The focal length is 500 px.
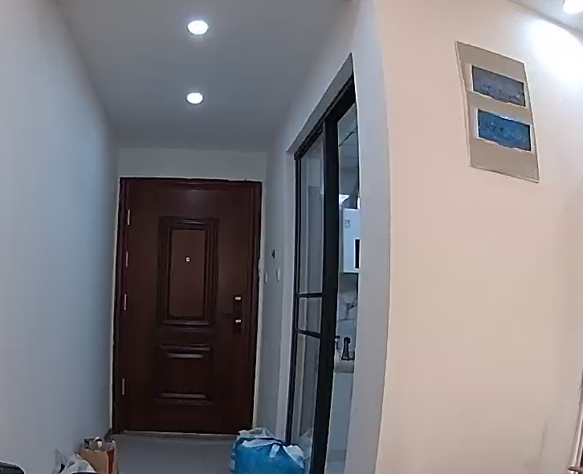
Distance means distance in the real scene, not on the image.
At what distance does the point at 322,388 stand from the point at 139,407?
6.654 feet

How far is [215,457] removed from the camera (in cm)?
330.8

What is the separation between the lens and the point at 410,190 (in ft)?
5.22

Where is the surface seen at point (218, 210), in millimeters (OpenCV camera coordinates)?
(-603, -231, 4153)

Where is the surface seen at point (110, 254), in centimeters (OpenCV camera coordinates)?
(-137.7, 10.7, 361.7)

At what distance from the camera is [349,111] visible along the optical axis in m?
2.47

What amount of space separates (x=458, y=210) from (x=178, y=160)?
2.99 metres

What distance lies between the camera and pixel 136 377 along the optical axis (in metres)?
3.82

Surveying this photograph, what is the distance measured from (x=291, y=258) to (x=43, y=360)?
5.967ft

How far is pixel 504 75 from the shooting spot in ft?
5.73

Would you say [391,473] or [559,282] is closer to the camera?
[391,473]

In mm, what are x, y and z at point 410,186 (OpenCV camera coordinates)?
(392, -174, 1592)

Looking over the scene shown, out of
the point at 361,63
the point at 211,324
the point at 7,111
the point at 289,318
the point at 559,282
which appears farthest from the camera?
the point at 211,324

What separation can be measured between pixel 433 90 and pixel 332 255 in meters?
1.11

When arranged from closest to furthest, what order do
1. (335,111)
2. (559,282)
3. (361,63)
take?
(559,282) < (361,63) < (335,111)

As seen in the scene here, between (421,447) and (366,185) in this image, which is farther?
(366,185)

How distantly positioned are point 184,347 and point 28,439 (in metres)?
2.31

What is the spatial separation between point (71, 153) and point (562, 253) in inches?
89.71

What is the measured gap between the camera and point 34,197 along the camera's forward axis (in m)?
1.78

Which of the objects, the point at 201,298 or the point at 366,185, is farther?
the point at 201,298

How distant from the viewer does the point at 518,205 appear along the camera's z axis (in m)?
1.68

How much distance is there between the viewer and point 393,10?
1.70 m

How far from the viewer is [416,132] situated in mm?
1627
